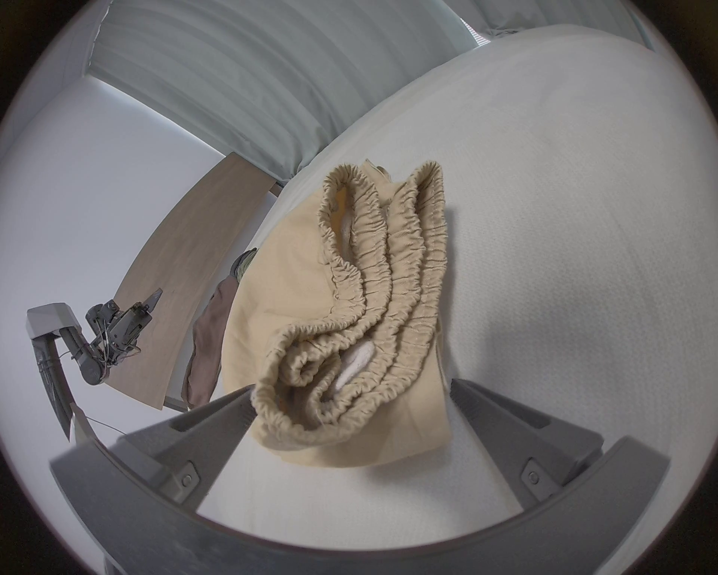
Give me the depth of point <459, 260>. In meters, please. 0.096
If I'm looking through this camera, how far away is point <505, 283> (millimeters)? 74
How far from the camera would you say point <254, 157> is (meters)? 1.068
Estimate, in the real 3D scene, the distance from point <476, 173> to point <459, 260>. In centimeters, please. 7.3
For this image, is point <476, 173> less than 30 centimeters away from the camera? Yes.
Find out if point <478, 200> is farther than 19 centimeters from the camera No.
